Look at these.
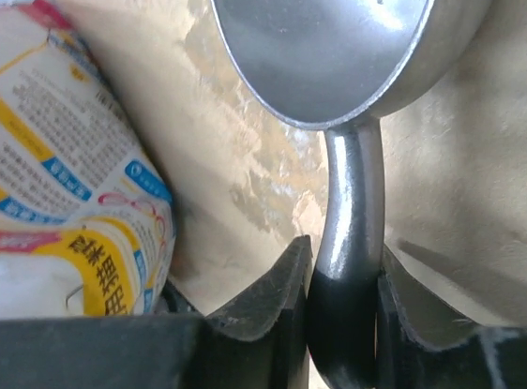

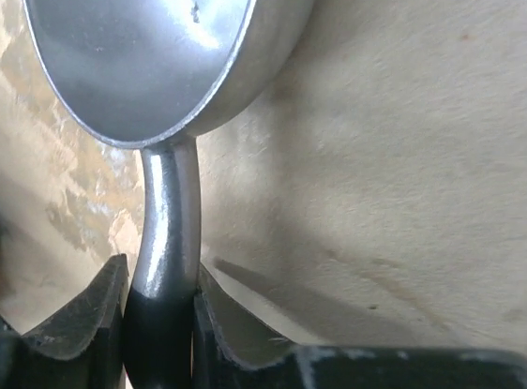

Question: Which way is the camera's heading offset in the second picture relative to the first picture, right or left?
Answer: right

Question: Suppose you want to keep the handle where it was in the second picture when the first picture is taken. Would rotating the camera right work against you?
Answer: no

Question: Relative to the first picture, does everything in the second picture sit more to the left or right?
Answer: left

